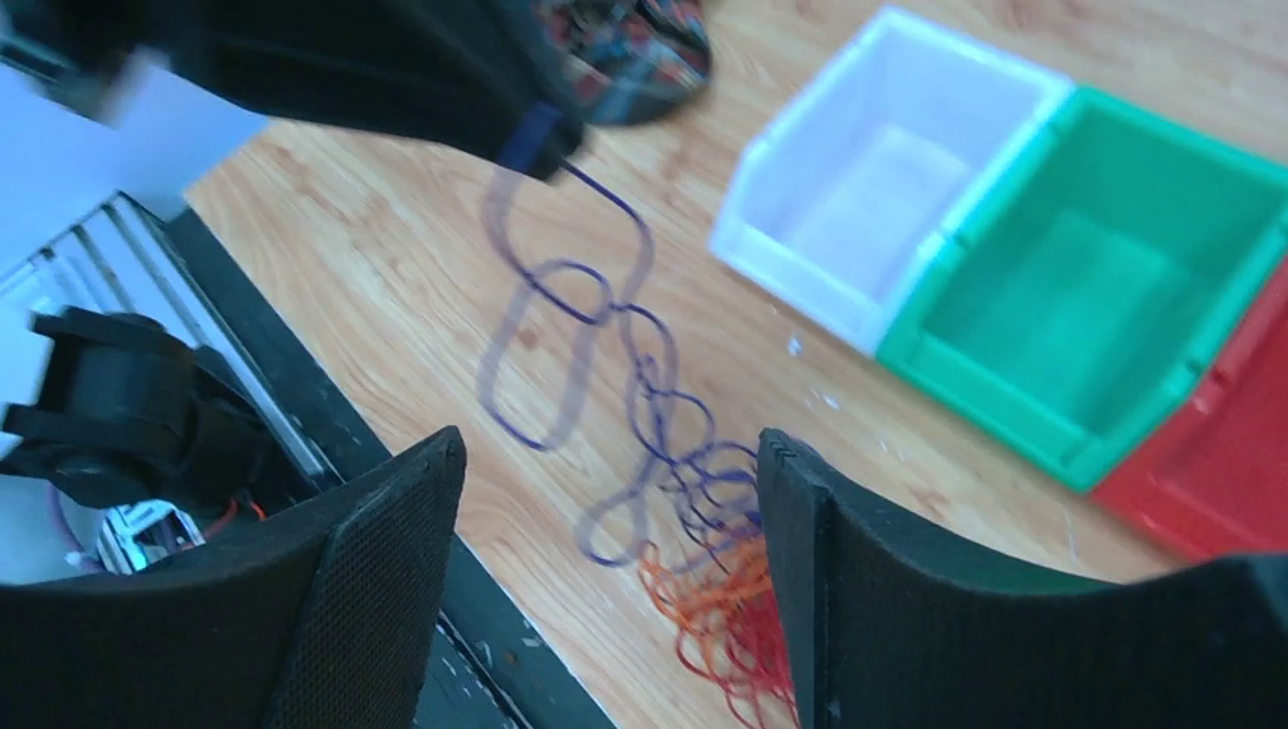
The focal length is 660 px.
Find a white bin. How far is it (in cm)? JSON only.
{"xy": [878, 158], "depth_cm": 44.9}
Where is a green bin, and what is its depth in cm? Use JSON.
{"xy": [1088, 284], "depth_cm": 38.7}
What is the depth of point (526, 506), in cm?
39.3
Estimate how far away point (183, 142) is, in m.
0.574
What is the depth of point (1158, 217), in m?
0.370
